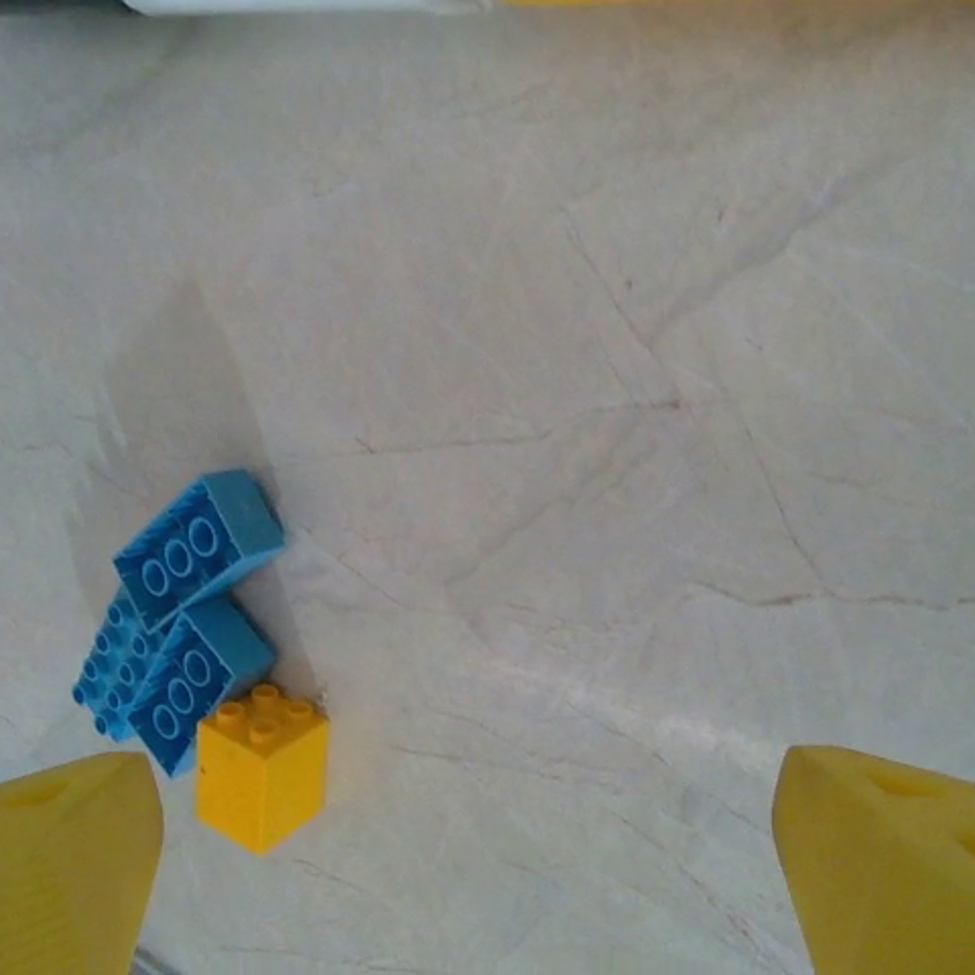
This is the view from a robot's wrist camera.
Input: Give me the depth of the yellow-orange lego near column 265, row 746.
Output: The depth is 258mm.
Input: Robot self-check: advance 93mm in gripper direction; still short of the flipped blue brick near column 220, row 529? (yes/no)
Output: Yes
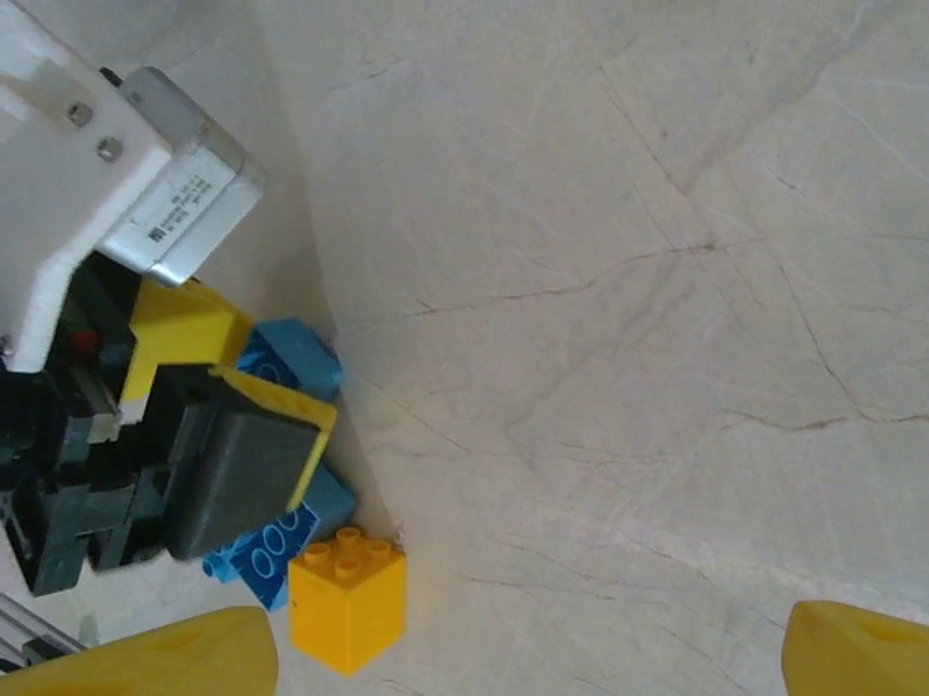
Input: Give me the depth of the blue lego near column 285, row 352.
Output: The depth is 229mm.
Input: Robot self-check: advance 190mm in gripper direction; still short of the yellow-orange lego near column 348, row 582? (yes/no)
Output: No
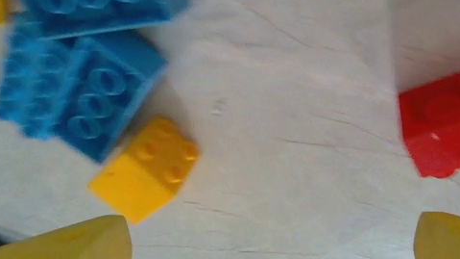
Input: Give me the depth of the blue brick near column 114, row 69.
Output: The depth is 155mm.
